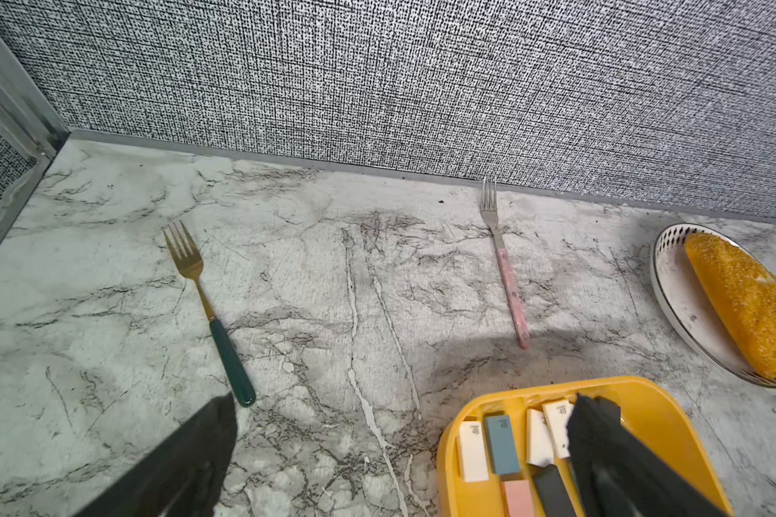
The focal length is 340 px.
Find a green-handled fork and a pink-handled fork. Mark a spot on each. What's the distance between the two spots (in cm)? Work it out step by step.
Green-handled fork: pixel (186, 254), depth ≈ 35.3 cm
Pink-handled fork: pixel (486, 202), depth ≈ 47.0 cm
Offset across the image ≈ 34.9 cm
Depth offset = 47.0 - 35.3 = 11.7 cm
Total distance = √(offset across the image² + depth offset²) = √(34.9² + 11.7²) = 36.8 cm
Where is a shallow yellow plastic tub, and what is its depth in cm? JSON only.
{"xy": [652, 415], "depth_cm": 32.7}
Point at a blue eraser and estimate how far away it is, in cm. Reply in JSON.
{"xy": [497, 423], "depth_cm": 31.5}
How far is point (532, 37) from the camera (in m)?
0.363
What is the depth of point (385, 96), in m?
0.413
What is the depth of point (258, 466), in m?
0.282
